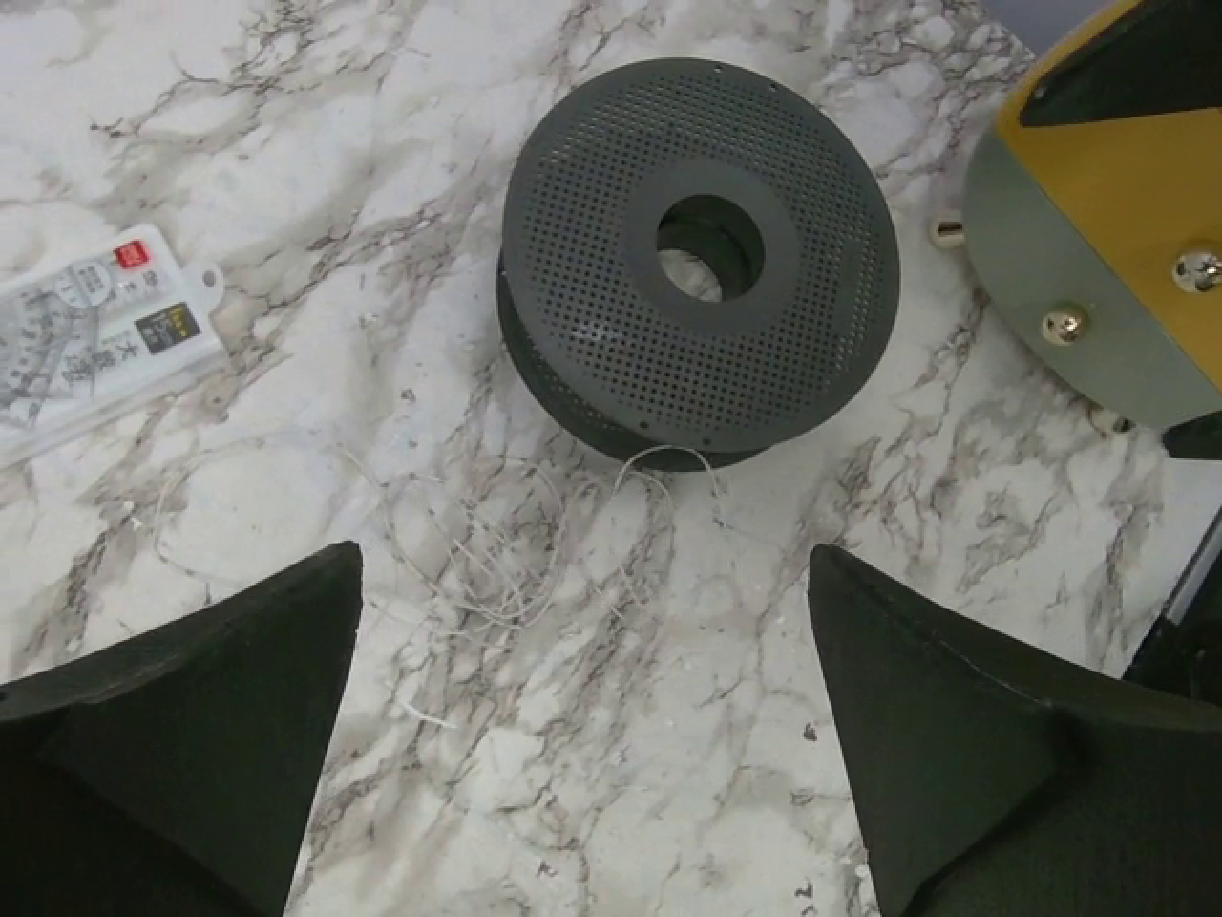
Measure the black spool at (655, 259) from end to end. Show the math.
Real span ≈ 19.7 cm
Edge pixels: (502, 250), (897, 274)
Apparent span = √((897 - 502)² + (274 - 250)²) = 396 px
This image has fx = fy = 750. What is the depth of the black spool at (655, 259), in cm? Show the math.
Distance from the camera = focal length × real span / apparent span = 750 × 19.7 / 396 = 37.3 cm
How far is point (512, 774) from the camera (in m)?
0.367
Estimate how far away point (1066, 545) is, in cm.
45.2
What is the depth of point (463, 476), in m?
0.385
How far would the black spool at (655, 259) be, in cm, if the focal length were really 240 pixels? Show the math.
Distance from the camera = focal length × real span / apparent span = 240 × 19.7 / 396 = 11.9 cm
